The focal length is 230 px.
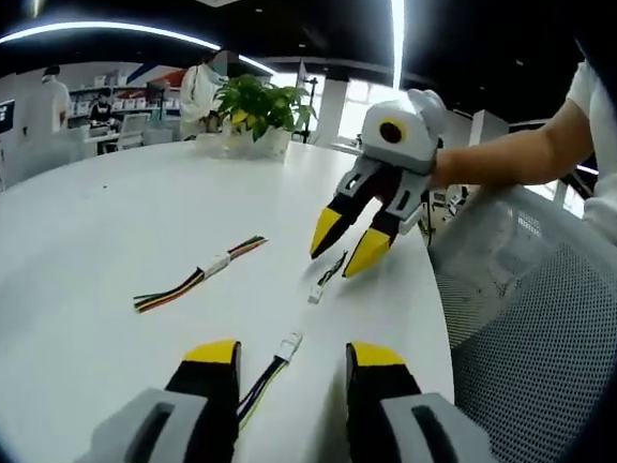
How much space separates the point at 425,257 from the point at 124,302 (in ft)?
1.174

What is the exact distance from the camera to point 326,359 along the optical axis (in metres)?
0.131

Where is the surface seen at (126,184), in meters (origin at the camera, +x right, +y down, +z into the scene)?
(-0.374, -0.101, 0.351)

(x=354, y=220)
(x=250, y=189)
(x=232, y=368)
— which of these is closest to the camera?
(x=232, y=368)

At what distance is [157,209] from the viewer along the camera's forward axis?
0.913 ft

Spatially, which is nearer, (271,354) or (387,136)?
(271,354)

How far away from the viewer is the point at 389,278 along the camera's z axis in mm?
234

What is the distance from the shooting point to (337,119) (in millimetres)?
4871

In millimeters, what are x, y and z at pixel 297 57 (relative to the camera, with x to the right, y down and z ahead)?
(-192, -3916, 3979)

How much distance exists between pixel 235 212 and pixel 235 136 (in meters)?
0.537

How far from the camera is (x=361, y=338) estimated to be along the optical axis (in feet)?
0.499

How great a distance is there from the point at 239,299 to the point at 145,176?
1.485 ft

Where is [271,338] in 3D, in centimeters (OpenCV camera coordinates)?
(-2.4, 7.2, 13.9)

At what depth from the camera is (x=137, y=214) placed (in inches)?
9.91

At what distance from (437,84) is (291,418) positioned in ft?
17.391

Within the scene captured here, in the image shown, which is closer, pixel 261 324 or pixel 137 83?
pixel 261 324

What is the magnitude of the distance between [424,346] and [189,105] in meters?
1.691

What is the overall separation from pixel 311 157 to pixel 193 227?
901 mm

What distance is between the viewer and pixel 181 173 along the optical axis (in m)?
0.475

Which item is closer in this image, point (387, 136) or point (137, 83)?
point (387, 136)

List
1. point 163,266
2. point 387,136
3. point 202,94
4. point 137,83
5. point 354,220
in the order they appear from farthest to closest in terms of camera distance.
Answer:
point 137,83, point 202,94, point 354,220, point 387,136, point 163,266

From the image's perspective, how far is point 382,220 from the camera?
7.78 inches

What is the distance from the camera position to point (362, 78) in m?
4.272
